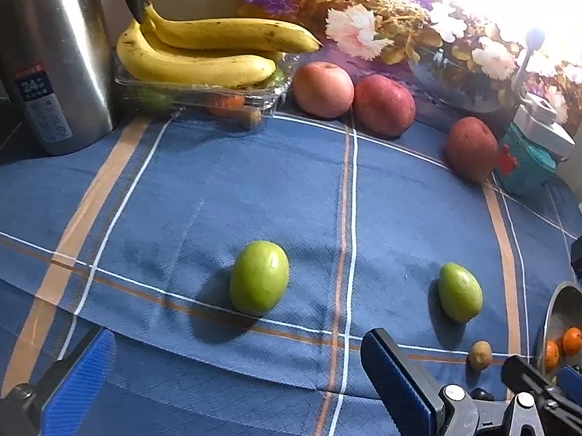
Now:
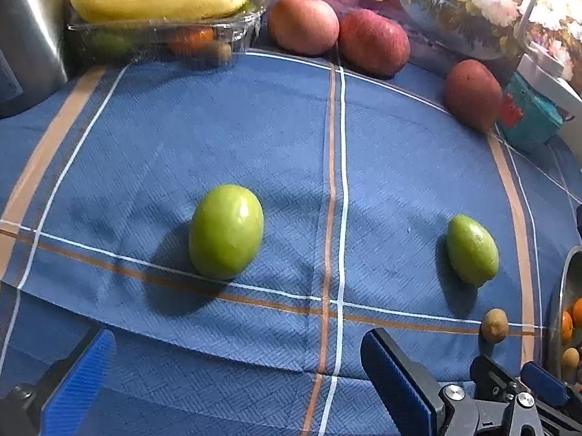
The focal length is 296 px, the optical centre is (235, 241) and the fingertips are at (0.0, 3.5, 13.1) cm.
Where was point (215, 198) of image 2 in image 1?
[252, 251]
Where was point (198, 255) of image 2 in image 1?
[237, 296]
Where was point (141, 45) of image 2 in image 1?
[182, 104]
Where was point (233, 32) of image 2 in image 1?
[264, 102]
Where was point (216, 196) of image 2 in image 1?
[254, 250]
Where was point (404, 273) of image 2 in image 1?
[402, 312]
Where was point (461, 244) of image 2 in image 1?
[449, 288]
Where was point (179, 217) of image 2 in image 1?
[219, 264]
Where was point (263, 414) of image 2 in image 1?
[283, 423]
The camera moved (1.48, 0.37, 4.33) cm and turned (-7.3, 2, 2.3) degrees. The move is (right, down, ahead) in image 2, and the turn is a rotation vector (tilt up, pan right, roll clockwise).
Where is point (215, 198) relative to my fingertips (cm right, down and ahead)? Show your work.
Same point in image 1: (252, 251)
Lens distortion: small
Without the rotation = (252, 251) rotated by (7.3, -2, -2.3) degrees = (241, 213)
Parallax in x = 241 - 215 = 26 px
Pixels from centre = 241 - 235 = 6 px
Depth = (focal length × move right - pixels from centre × move ahead) / parallax = (296 × 1.48 - 6 × 4.33) / 26 = (438.08 - 25.98) / 26 = 412.1 / 26 = 15.9 cm
Right of the camera = (x - centre x) × depth / focal length = (215 - 235) × 15.9 / 296 = -1.1 cm
Down from the camera = (y - centre y) × depth / focal length = (198 - 241) × 15.9 / 296 = -2.3 cm
Offset = (right, down, depth) - fingertips = (-1.1, -2.3, 15.9) - (0.0, 3.5, 13.1) = (-1.1, -5.8, 2.8) cm
Would closing now pinch that exact spot? no
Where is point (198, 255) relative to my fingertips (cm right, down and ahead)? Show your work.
Same point in image 1: (237, 296)
Lens distortion: small
Without the rotation = (237, 296) rotated by (7.3, -2, -2.3) degrees = (228, 258)
Parallax in x = 228 - 198 = 30 px
Pixels from centre = 228 - 235 = -7 px
Depth = (focal length × move right - pixels from centre × move ahead) / parallax = (296 × 1.48 - (-7) × 4.33) / 30 = (438.08 - (-30.31)) / 30 = 468.39 / 30 = 15.6 cm
Right of the camera = (x - centre x) × depth / focal length = (198 - 235) × 15.6 / 296 = -1.9 cm
Down from the camera = (y - centre y) × depth / focal length = (255 - 241) × 15.6 / 296 = 0.7 cm
Offset = (right, down, depth) - fingertips = (-1.9, 0.7, 15.6) - (0.0, 3.5, 13.1) = (-1.9, -2.8, 2.5) cm
Would closing now pinch that exact spot? no
